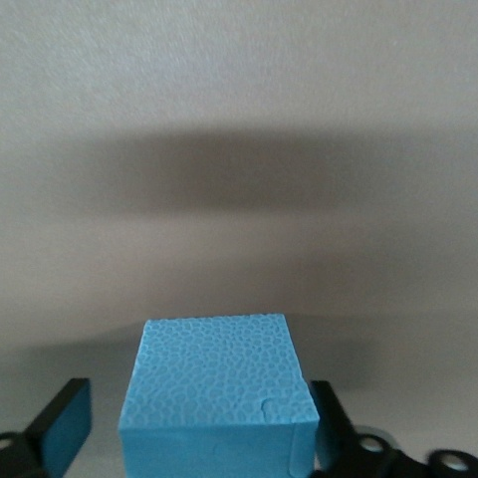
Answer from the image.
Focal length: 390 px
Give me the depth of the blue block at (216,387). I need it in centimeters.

about 13.1 centimeters

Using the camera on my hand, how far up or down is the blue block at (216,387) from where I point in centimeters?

up 1.6 centimeters

